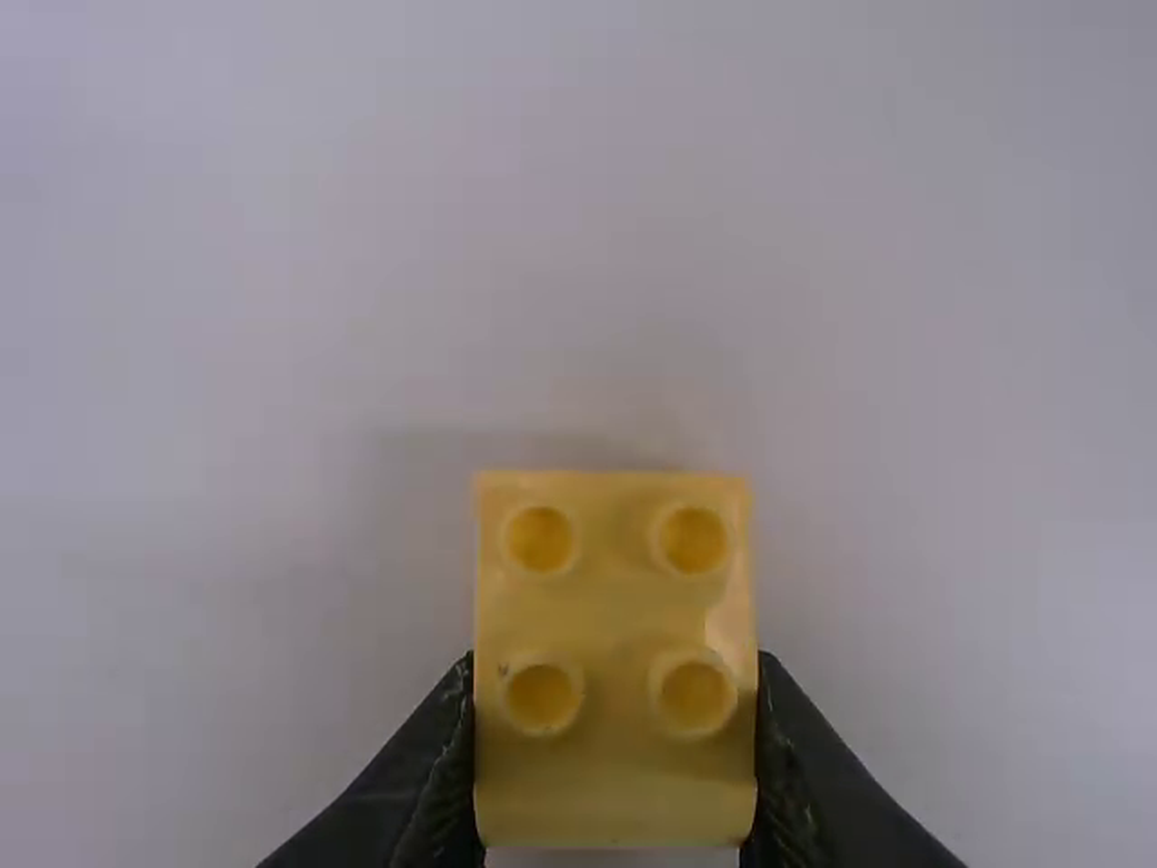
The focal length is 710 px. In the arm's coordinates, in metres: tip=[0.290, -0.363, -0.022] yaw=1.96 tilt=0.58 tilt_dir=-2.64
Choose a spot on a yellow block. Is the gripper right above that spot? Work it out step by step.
Yellow block: at (617, 613)
Going straight down, the gripper lands at: (597, 696)
Error right in the image ≈ 0.003 m
Error up in the image ≈ 0.014 m
Image right, in the arm's axes = (cos(yaw), sin(yaw)) = (cos(1.96), sin(1.96)) = (-0.379, 0.925)
Image up, in the arm's axes = (-sin(yaw), cos(yaw)) = (-0.925, -0.379)
Move = error right × image right + error up × image up = 0.003 × (-0.379, 0.925) + 0.014 × (-0.925, -0.379) = (-0.014, -0.003) m
New position = tip + move = (0.290, -0.363) + (-0.014, -0.003) = (0.276, -0.366) m
Distance to move = √((-0.014)² + (-0.003)²) = 0.014 m
Lined up (within 0.02 m)? 0.014 < 0.02, so yes
